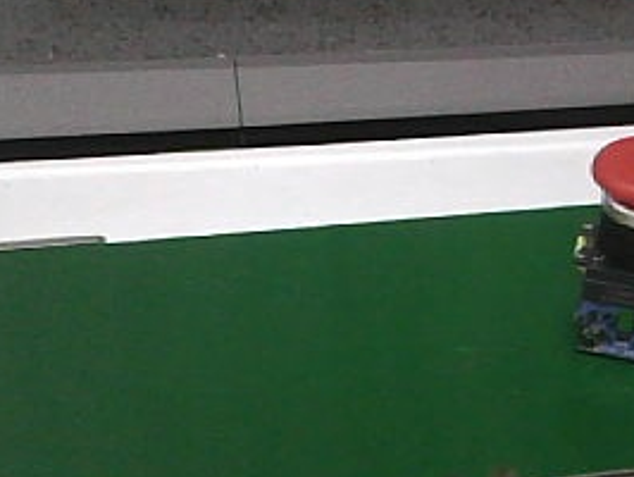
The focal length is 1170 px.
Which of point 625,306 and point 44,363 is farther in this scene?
point 44,363

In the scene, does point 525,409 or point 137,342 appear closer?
point 525,409

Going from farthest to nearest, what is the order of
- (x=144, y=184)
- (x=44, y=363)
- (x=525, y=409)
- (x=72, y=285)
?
1. (x=144, y=184)
2. (x=72, y=285)
3. (x=44, y=363)
4. (x=525, y=409)

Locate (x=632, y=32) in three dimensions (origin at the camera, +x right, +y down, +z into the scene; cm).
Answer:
(17.4, -11.5, 64.2)

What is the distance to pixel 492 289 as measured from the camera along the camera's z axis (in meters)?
0.45

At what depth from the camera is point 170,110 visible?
2.179 feet

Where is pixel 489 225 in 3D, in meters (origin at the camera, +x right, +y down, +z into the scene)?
(0.071, -0.006, 0.483)

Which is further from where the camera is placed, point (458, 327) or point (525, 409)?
point (458, 327)

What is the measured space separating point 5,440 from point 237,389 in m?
0.07

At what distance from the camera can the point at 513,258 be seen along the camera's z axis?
1.524 feet

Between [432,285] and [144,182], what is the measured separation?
241mm

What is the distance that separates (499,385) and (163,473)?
117 mm

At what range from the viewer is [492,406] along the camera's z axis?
1.307 feet

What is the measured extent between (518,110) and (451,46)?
6.7cm

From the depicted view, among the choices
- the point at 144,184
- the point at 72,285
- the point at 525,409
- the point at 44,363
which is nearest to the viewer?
the point at 525,409

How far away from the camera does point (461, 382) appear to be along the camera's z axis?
40.9cm

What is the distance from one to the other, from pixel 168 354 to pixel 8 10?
257mm

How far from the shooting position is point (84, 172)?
65.5 centimetres

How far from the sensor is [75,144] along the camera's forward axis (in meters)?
0.67

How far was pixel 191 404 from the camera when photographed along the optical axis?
16.05 inches

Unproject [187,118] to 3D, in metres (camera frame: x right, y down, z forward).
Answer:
(-0.070, -0.066, 0.667)

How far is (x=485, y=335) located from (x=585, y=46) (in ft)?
0.94

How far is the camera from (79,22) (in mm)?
618
